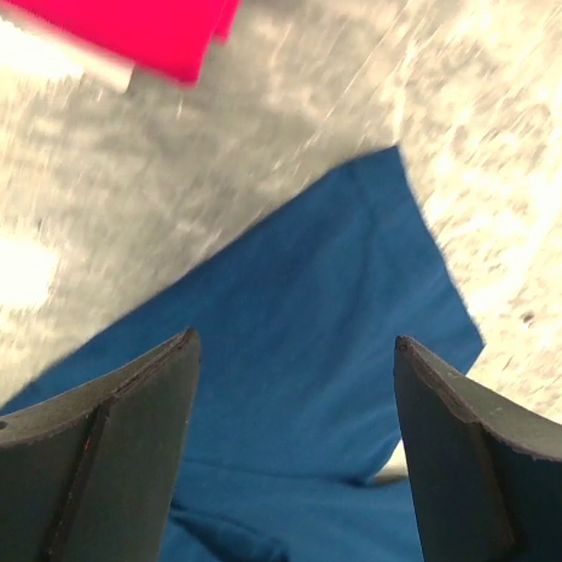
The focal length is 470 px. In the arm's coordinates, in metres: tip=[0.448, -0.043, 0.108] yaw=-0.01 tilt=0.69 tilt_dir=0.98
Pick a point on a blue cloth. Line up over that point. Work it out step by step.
Blue cloth: at (300, 308)
Where the gripper would land: (225, 268)
Offset right in the picture ~ 0.039 m
Offset up in the picture ~ -0.027 m
Picture right, in the arm's axes = (cos(yaw), sin(yaw)) = (cos(-0.01), sin(-0.01)) = (1.000, -0.010)
Picture up, in the arm's axes = (-sin(yaw), cos(yaw)) = (0.010, 1.000)
Move = offset right * picture right + offset up * picture up = 0.039 * (1.000, -0.010) + (-0.027) * (0.010, 1.000) = (0.039, -0.027) m
Target = tip + move = (0.448, -0.043) + (0.039, -0.027) = (0.487, -0.070) m
Distance to move = sqrt(0.039**2 + (-0.027)**2) = 0.047 m
Lined up already (within 0.02 m)? 0.047 >= 0.02, so no
